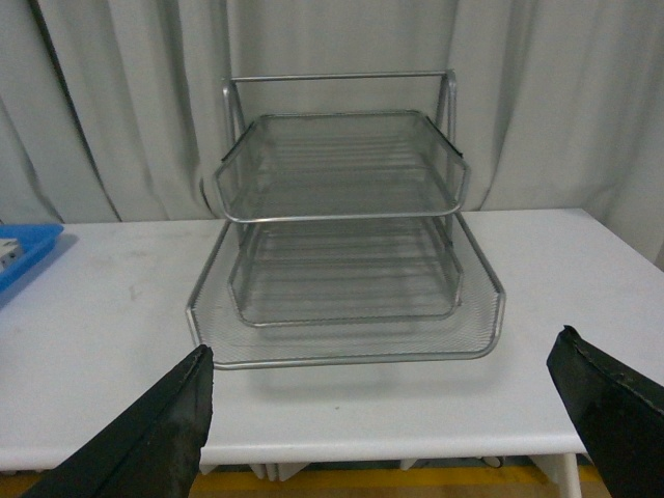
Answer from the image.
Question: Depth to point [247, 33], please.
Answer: 57.3 cm.

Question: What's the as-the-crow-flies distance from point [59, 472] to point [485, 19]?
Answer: 68.5 cm.

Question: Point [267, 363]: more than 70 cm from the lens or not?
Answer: No.

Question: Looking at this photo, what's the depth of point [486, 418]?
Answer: 38.5 cm.

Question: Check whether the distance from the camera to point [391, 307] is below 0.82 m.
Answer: Yes.

